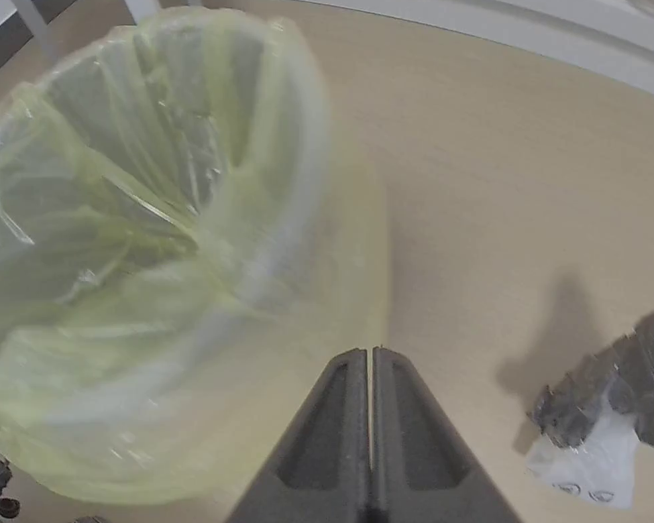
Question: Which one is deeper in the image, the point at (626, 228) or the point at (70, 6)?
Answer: the point at (70, 6)

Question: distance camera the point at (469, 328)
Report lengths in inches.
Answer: ~12.8 inches

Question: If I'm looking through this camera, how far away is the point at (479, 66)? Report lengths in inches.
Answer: ~17.3 inches

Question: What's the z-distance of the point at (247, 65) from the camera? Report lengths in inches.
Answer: ~6.5 inches

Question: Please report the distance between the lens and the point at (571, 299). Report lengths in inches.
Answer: ~12.4 inches

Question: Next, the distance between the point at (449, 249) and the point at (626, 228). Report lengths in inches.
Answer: ~8.8 inches

